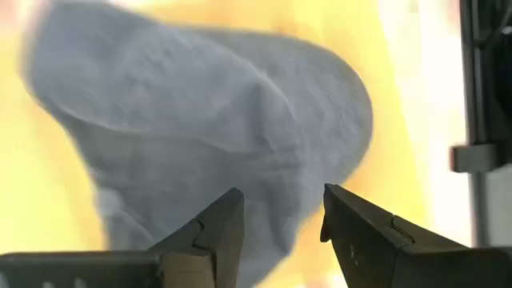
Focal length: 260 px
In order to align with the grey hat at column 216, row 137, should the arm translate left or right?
Left, as far as I can tell.
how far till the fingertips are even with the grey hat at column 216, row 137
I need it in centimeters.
8.7 centimeters or so.
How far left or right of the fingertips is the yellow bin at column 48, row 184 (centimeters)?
Roughly 17.2 centimeters to the left.
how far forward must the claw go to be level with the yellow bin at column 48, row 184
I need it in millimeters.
79 millimeters along the approach axis.
